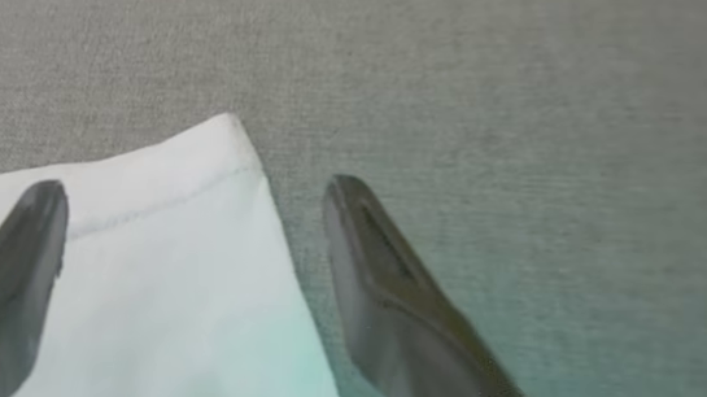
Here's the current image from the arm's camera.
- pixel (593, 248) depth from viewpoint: 147 mm
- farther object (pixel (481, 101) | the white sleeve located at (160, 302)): pixel (481, 101)
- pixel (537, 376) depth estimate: 132 mm
